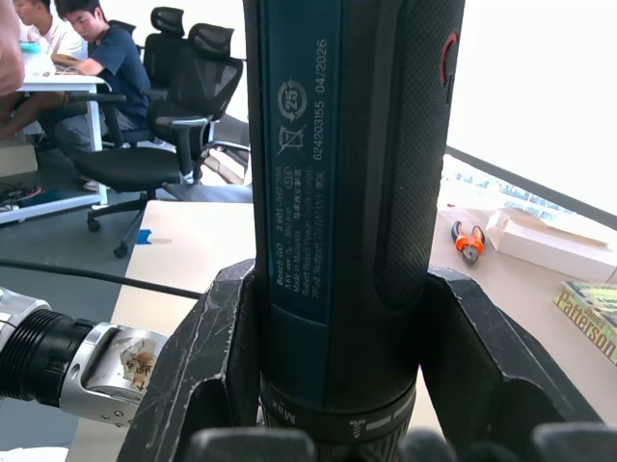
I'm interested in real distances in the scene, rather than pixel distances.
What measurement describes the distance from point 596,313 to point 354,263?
0.54m

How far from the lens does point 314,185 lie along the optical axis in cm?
6.2

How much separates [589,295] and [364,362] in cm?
56.5

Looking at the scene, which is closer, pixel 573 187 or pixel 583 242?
pixel 583 242

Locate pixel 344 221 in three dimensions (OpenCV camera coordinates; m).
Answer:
(0.006, -0.001, 0.062)

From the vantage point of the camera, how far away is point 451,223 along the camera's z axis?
75.6cm

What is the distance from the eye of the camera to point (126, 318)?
393 mm

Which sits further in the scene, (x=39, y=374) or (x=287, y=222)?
(x=39, y=374)

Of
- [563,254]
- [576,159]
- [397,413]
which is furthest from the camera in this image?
[576,159]

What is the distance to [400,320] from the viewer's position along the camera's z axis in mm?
73

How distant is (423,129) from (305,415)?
61 mm

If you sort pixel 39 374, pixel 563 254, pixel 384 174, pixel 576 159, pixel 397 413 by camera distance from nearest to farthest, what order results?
1. pixel 384 174
2. pixel 397 413
3. pixel 39 374
4. pixel 563 254
5. pixel 576 159

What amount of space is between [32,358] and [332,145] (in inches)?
10.15

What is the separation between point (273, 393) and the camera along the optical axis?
8.2 cm

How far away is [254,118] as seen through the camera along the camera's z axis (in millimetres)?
65

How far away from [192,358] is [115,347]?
222 mm

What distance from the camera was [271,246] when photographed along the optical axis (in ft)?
0.23

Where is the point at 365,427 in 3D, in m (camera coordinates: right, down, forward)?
(0.012, 0.042, 0.078)

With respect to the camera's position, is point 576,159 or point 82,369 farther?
point 576,159

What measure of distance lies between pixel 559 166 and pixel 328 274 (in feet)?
3.54

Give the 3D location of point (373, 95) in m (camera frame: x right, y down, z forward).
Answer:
(0.010, -0.020, 0.057)

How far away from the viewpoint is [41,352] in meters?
0.23

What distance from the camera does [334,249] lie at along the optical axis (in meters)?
0.06
